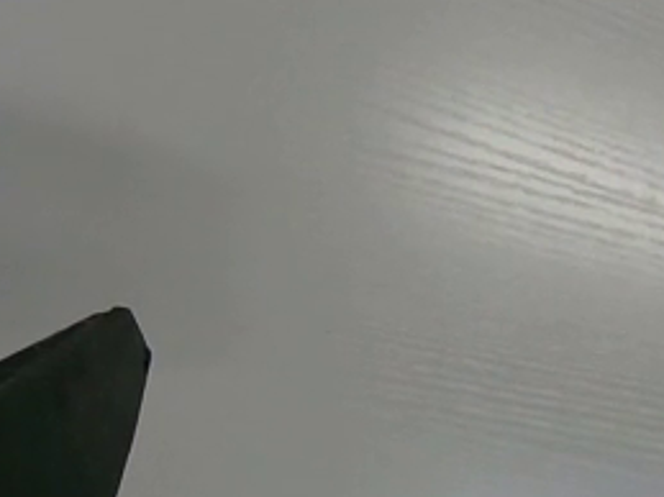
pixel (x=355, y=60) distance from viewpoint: 37.3 cm.
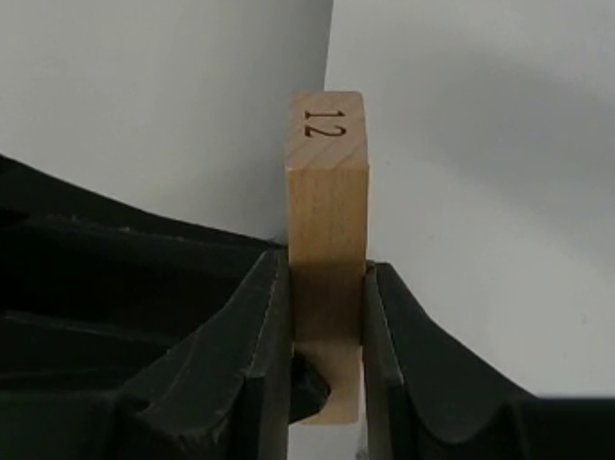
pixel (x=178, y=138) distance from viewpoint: 70.2 cm.
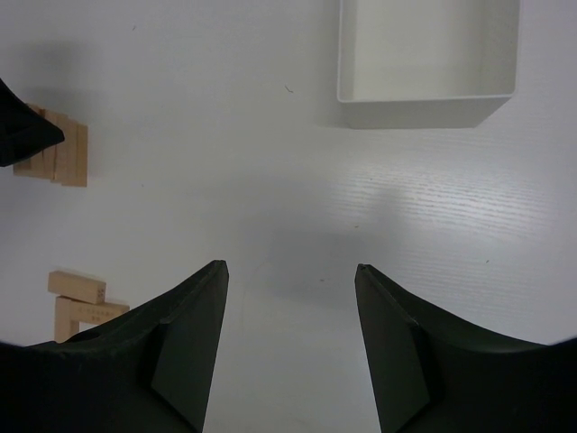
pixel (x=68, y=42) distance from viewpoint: 43.2 cm.
